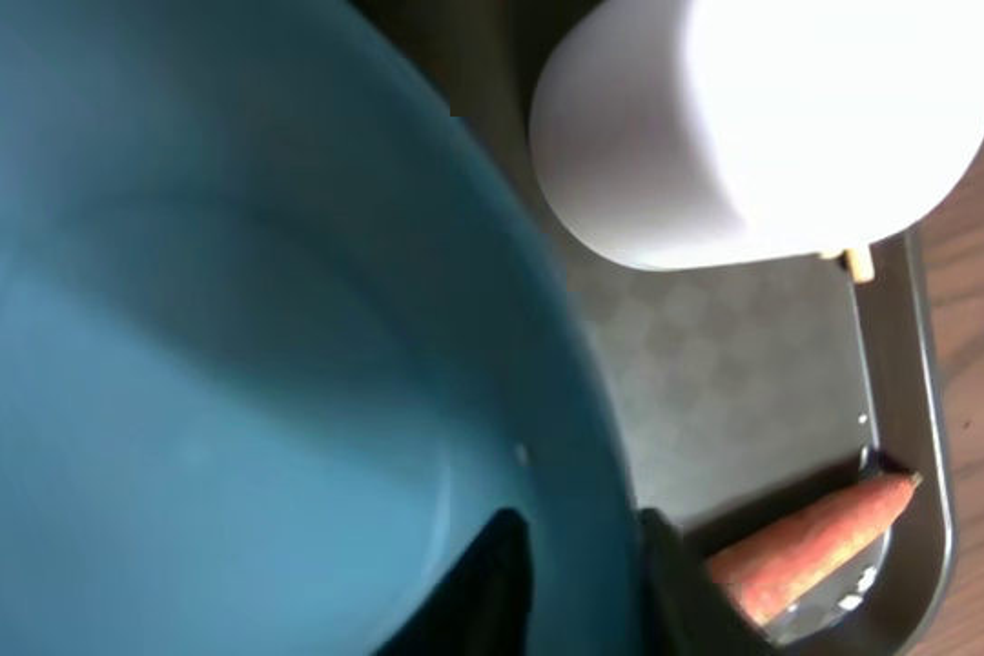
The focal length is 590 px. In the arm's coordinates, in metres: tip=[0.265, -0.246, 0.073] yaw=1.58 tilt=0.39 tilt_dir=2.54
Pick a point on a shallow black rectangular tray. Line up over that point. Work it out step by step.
Shallow black rectangular tray: pixel (768, 365)
Spot straight below the gripper: (508, 414)
Error right in the image ≈ 0.082 m
Error up in the image ≈ 0.010 m
Image right, in the arm's axes = (cos(yaw), sin(yaw)) = (cos(1.58), sin(1.58)) = (-0.009, 1.000)
Image up, in the arm's axes = (-sin(yaw), cos(yaw)) = (-1.000, -0.009)
Move = error right × image right + error up × image up = 0.082 × (-0.009, 1.000) + 0.010 × (-1.000, -0.009) = (-0.011, 0.082) m
New position = tip + move = (0.265, -0.246) + (-0.011, 0.082) = (0.254, -0.164) m
Length of the move = √((-0.011)² + 0.082²) = 0.083 m
Lined up before moving (within 0.02 m)? 0.083 ≥ 0.02, so no
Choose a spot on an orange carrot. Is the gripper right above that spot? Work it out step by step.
Orange carrot: pixel (768, 571)
Spot straight below the gripper: (508, 414)
Error right in the image ≈ 0.075 m
Error up in the image ≈ -0.049 m
Image right, in the arm's axes = (cos(yaw), sin(yaw)) = (cos(1.58), sin(1.58)) = (-0.009, 1.000)
Image up, in the arm's axes = (-sin(yaw), cos(yaw)) = (-1.000, -0.009)
Move = error right × image right + error up × image up = 0.075 × (-0.009, 1.000) + (-0.049) × (-1.000, -0.009) = (0.048, 0.075) m
New position = tip + move = (0.265, -0.246) + (0.048, 0.075) = (0.313, -0.171) m
Length of the move = √(0.048² + 0.075²) = 0.089 m
Lined up (within 0.02 m)? 0.089 ≥ 0.02, so no
